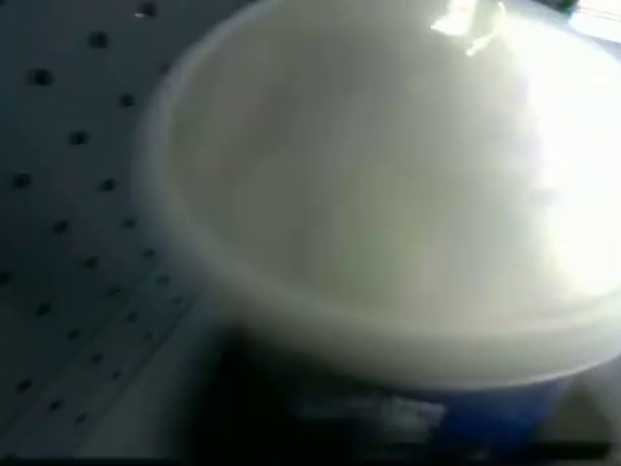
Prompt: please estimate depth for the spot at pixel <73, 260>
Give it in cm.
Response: It's about 19.0 centimeters away.

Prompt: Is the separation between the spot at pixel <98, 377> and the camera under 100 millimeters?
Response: no

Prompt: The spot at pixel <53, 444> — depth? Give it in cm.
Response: 21.3 centimeters, roughly.

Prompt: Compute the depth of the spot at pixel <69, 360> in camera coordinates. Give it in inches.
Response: 8.1 inches from the camera.

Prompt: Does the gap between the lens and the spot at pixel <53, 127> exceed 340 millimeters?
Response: no

